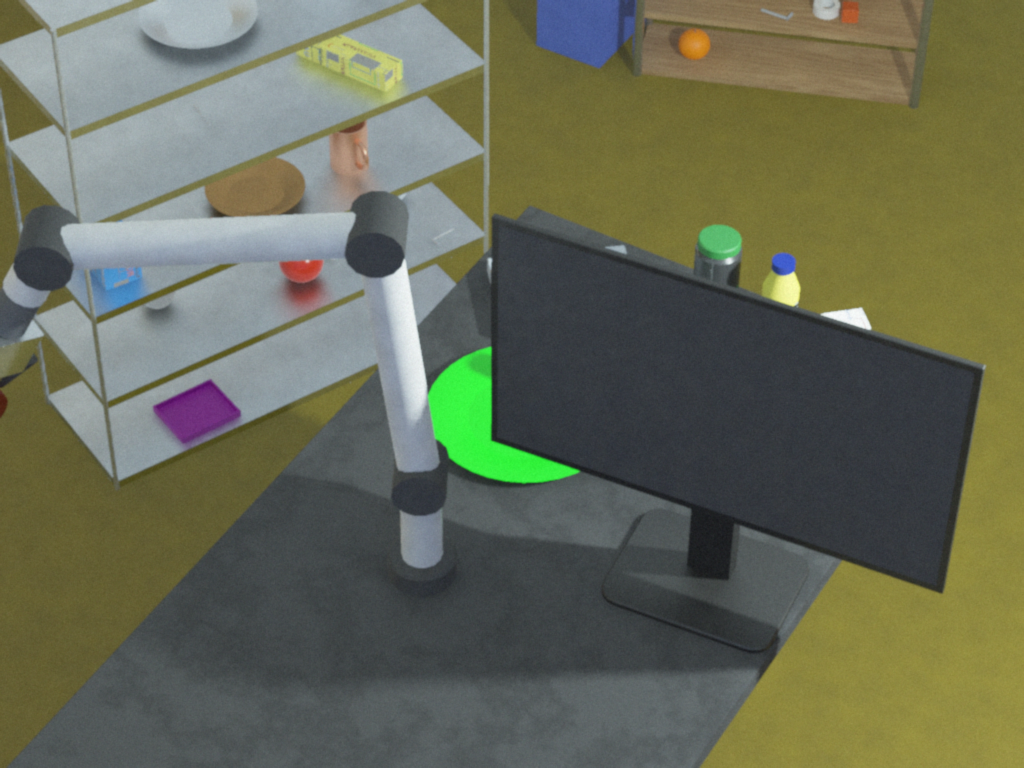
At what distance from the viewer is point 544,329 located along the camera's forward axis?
2998 mm

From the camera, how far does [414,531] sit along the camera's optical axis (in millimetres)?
3088

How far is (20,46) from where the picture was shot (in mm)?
4048

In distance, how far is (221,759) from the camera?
2.96 metres

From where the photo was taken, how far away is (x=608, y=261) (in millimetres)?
2884

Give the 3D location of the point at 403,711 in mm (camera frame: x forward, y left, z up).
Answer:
(3016, 126, -380)

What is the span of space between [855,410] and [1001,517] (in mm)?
1604

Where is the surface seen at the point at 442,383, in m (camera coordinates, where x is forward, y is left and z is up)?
(3.395, 0.091, 0.001)

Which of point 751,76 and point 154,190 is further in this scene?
point 751,76

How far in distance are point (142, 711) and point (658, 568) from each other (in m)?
0.65

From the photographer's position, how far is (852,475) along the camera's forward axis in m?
2.93

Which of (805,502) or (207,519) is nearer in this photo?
(805,502)

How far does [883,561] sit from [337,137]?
5.466 ft

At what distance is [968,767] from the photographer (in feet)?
13.15

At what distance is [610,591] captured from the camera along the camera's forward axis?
3.14 meters

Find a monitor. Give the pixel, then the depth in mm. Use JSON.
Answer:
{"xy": [726, 428], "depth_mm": 2972}

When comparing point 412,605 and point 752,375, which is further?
point 412,605

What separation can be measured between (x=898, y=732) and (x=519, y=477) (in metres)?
1.07
